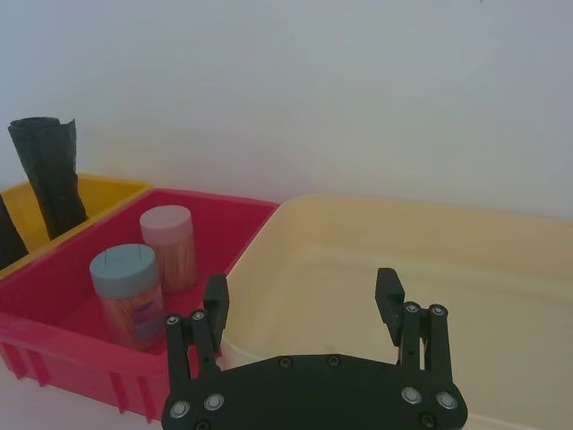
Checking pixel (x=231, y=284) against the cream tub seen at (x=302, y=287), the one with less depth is pixel (x=231, y=284).
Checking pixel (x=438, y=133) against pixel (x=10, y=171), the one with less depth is pixel (x=438, y=133).
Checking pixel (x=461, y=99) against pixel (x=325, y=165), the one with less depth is pixel (x=461, y=99).
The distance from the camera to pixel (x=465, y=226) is 14.6 inches.
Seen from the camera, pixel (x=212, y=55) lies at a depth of 15.4 inches.
